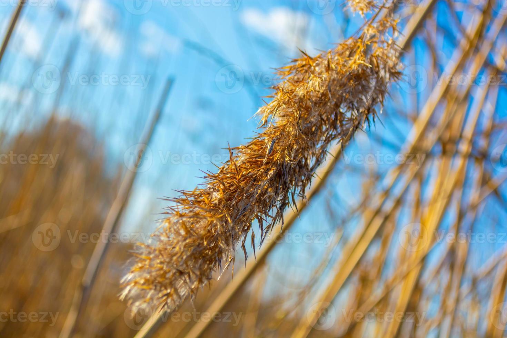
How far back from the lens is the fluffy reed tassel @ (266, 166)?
260 mm.
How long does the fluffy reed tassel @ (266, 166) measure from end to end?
230 mm.
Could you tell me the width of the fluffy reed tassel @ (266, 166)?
49 mm.
